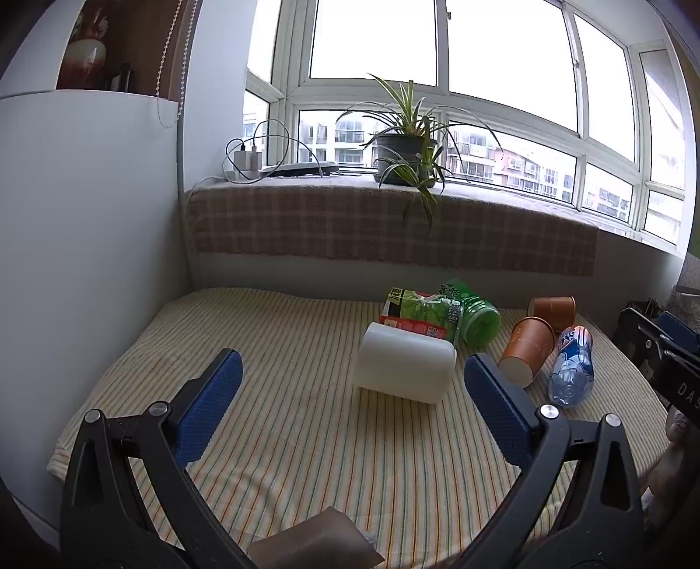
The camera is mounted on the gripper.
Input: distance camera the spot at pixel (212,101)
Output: Approx. 48.3 centimetres
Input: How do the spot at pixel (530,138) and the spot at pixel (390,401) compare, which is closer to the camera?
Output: The spot at pixel (390,401)
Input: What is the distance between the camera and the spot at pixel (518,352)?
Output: Approx. 26.8 centimetres
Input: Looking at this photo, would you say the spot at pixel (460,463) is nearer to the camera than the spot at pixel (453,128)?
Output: Yep
